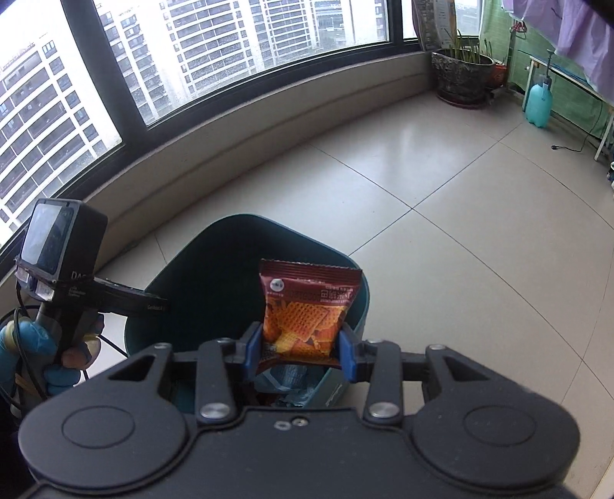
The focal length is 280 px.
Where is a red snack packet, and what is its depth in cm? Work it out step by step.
Position in the image: (307, 307)
Edge pixels: (302, 359), (311, 263)
Size in the image = sqrt((311 - 302)**2 + (359 - 263)**2) = 96 px
Actual size ~ 4.6 cm
Distance from the camera = focal length * actual size / size in the image = 280 * 4.6 / 96 = 13.4 cm
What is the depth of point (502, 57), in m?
0.947
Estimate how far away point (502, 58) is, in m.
0.945
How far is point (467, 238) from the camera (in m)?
0.618
